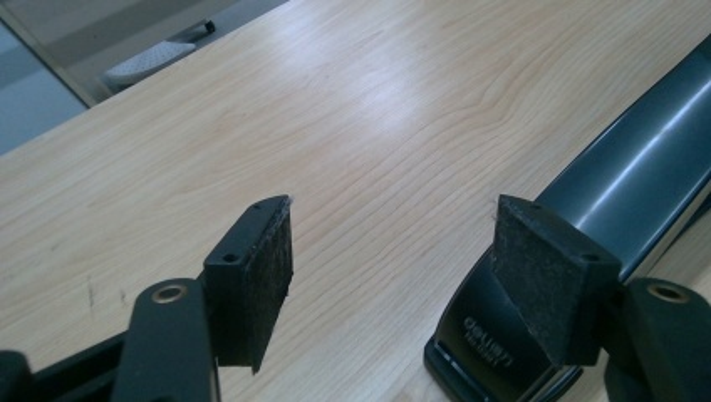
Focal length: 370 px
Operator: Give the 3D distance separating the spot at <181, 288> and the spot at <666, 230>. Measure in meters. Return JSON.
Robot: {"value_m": 0.156}
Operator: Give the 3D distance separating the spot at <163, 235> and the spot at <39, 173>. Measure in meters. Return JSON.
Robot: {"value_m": 0.205}
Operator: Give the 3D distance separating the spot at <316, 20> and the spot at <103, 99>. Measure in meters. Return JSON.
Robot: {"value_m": 1.337}
